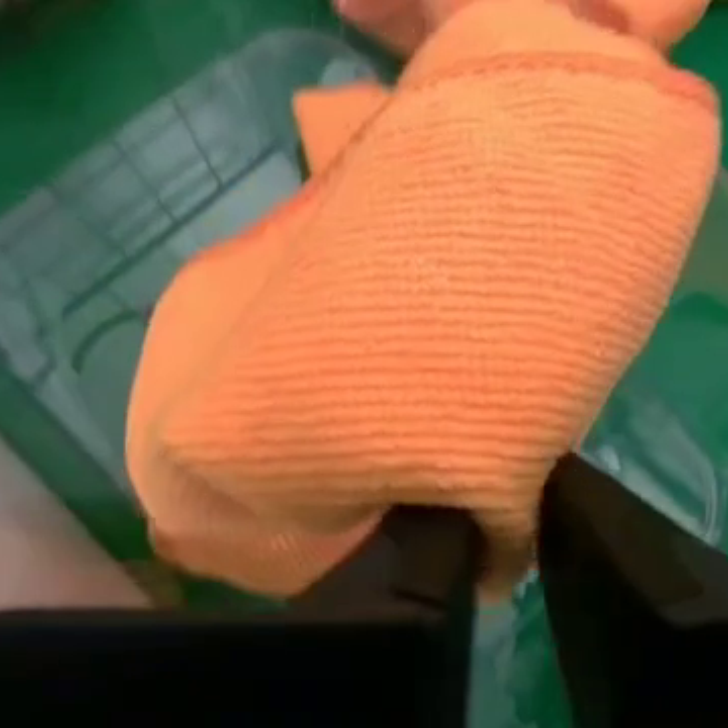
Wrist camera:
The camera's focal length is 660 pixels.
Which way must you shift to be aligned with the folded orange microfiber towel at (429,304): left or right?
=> left
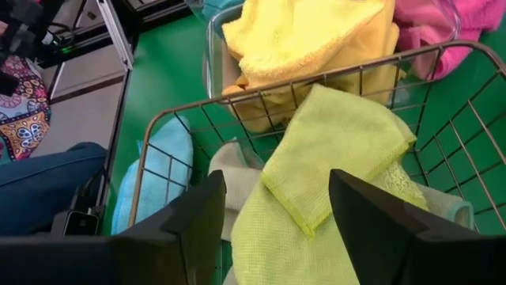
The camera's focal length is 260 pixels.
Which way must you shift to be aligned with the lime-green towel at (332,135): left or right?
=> right
